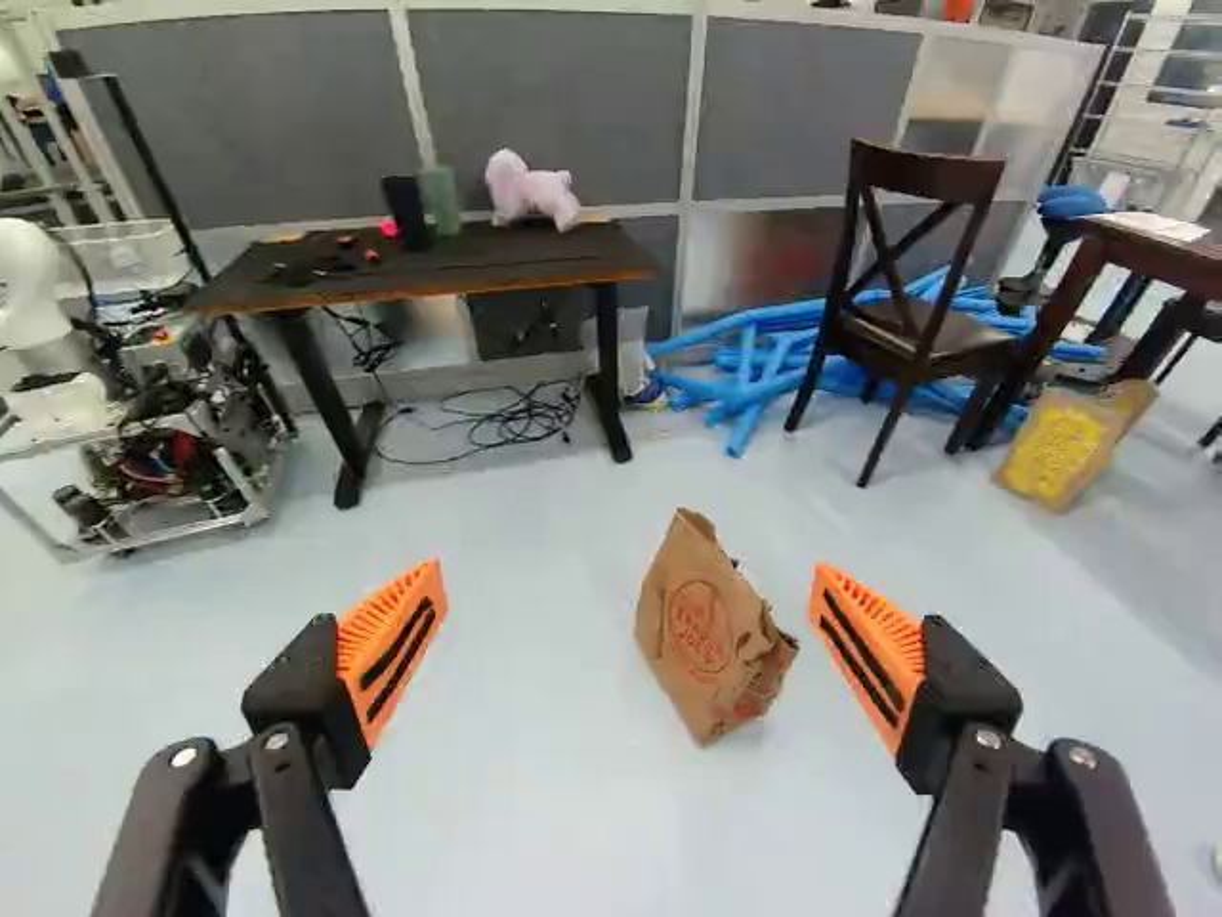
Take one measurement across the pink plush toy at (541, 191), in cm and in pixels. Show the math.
Actual size ≈ 27.5 cm
Edge pixels: (486, 186), (574, 194)
Size in pixels = √((574 − 486)² + (194 − 186)²) = 88 px
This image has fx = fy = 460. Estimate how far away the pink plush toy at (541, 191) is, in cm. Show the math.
Depth = focal length × actual size / size in pixels = 460 × 27.5 / 88 = 143.8 cm
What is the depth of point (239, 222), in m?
1.428
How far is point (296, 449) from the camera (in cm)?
164.5
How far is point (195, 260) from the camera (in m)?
1.176
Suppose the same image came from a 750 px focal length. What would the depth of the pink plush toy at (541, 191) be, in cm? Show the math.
Depth = focal length × actual size / size in pixels = 750 × 27.5 / 88 = 234.4 cm
